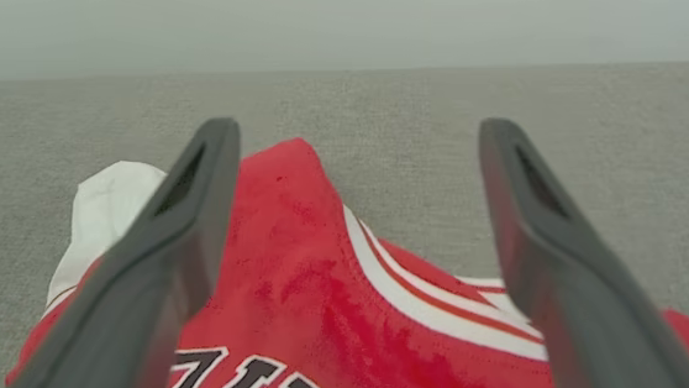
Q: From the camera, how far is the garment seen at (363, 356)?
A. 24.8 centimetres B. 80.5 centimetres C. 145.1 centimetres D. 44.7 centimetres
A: A. 24.8 centimetres
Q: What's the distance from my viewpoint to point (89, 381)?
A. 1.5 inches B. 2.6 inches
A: B. 2.6 inches
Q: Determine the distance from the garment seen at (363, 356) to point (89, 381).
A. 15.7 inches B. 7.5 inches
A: B. 7.5 inches
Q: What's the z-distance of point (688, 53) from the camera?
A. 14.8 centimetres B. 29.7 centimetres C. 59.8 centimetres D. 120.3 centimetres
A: C. 59.8 centimetres
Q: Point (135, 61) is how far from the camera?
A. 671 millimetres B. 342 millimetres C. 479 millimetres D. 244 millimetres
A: A. 671 millimetres
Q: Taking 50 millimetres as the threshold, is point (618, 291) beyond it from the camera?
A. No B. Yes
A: B. Yes
